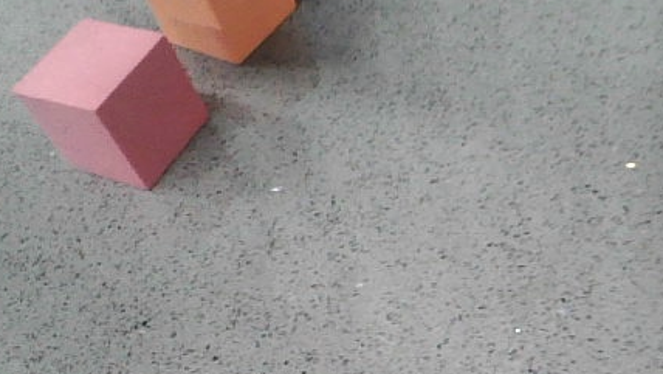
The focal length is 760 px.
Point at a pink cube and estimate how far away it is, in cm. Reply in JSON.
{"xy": [112, 98], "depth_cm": 37.8}
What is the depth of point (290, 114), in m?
0.44
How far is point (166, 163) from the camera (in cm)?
42.3
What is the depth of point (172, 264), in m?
0.38
